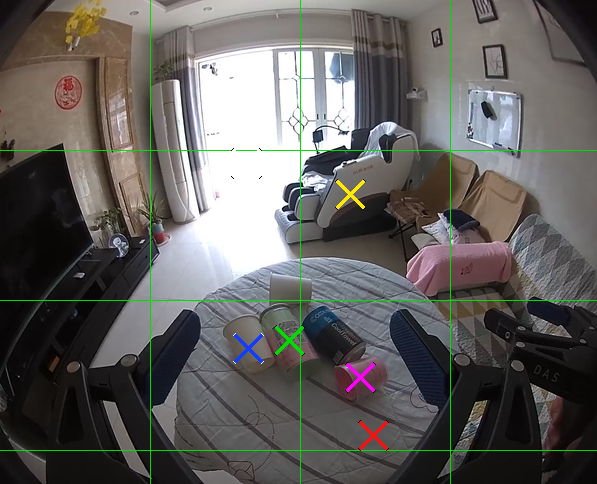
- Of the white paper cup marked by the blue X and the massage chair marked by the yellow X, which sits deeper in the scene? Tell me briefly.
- The massage chair is deeper.
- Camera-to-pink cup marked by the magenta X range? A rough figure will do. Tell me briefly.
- Approximately 0.3 m.
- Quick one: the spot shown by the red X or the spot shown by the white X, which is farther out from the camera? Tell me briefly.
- The spot shown by the white X.
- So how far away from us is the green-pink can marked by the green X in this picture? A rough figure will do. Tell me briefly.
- It's 0.3 m away.
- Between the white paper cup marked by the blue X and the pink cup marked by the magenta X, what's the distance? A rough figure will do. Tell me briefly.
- 0.2 m
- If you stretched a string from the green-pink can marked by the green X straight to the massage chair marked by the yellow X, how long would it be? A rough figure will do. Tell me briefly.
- Straight line: 1.6 m.
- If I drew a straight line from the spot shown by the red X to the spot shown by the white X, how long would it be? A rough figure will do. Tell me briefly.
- Just about 3.3 m.
